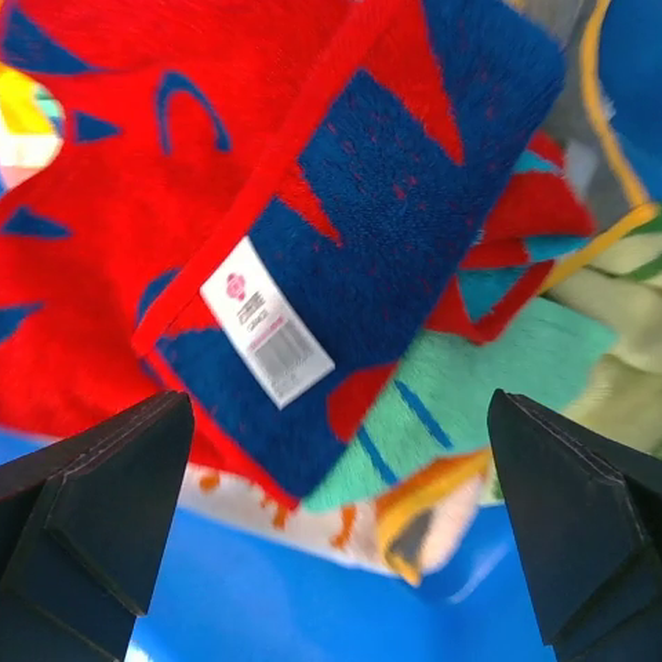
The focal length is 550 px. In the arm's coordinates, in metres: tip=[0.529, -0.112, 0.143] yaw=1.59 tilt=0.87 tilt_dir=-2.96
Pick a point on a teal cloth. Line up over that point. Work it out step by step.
Teal cloth: at (428, 414)
Spot straight below the gripper: (346, 386)
Gap right in the picture: about 0.026 m
Gap up in the picture: about -0.010 m
Picture right, in the arm's axes = (cos(yaw), sin(yaw)) = (cos(1.59), sin(1.59)) = (-0.019, 1.000)
Picture up, in the arm's axes = (-sin(yaw), cos(yaw)) = (-1.000, -0.019)
Move = gap right * picture right + gap up * picture up = 0.026 * (-0.019, 1.000) + (-0.010) * (-1.000, -0.019) = (0.010, 0.026) m
Goal = tip + move = (0.529, -0.112) + (0.010, 0.026) = (0.539, -0.086) m
Length of the move = sqrt(0.010^2 + 0.026^2) = 0.028 m
Lined up before moving (within 0.02 m)? 0.028 >= 0.02, so no
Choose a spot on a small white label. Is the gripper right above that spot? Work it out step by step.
Small white label: at (286, 359)
Spot straight below the gripper: (346, 386)
Gap right in the picture: about -0.019 m
Gap up in the picture: about 0.009 m
Picture right, in the arm's axes = (cos(yaw), sin(yaw)) = (cos(1.59), sin(1.59)) = (-0.019, 1.000)
Picture up, in the arm's axes = (-sin(yaw), cos(yaw)) = (-1.000, -0.019)
Move = gap right * picture right + gap up * picture up = -0.019 * (-0.019, 1.000) + 0.009 * (-1.000, -0.019) = (-0.009, -0.019) m
Goal = tip + move = (0.529, -0.112) + (-0.009, -0.019) = (0.520, -0.131) m
Length of the move = sqrt((-0.009)^2 + (-0.019)^2) = 0.021 m
Lined up (within 0.02 m)? 0.021 >= 0.02, so no
